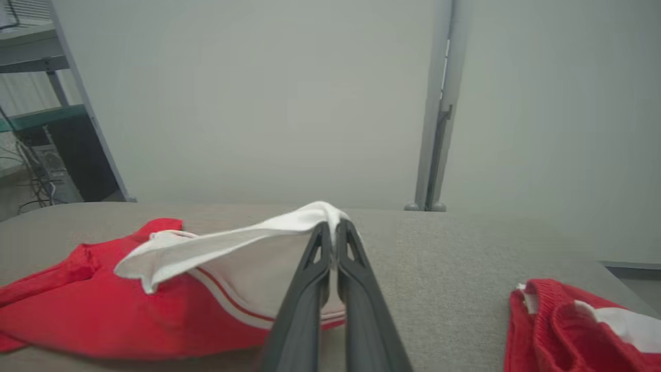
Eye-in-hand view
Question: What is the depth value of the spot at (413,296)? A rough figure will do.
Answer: 26 cm

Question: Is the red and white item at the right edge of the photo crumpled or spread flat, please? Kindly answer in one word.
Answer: Crumpled

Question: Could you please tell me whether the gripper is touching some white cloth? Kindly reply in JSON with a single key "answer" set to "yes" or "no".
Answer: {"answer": "yes"}

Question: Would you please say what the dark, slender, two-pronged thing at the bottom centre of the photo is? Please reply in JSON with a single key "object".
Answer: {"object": "robot gripper"}

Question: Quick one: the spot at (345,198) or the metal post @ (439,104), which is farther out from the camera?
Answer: The spot at (345,198)

